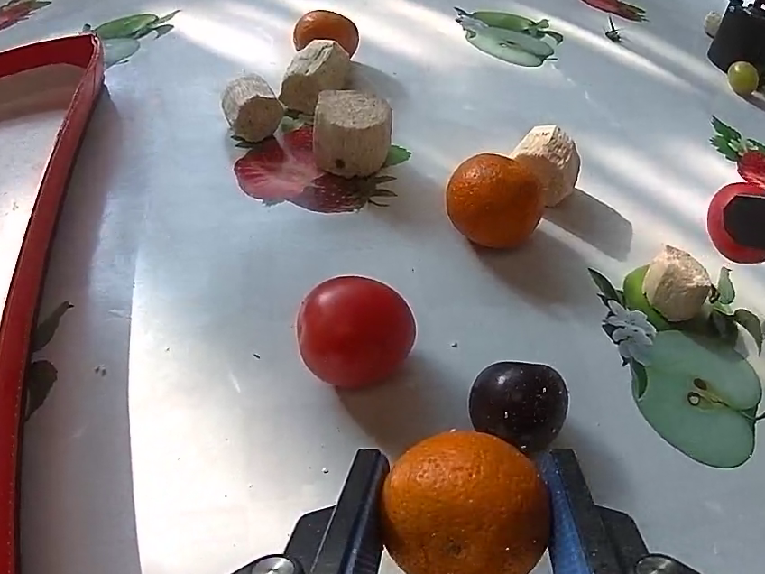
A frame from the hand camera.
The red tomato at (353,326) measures 0.033 meters across.
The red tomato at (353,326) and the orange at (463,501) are 0.064 meters apart.
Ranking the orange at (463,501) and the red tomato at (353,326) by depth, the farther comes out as the red tomato.
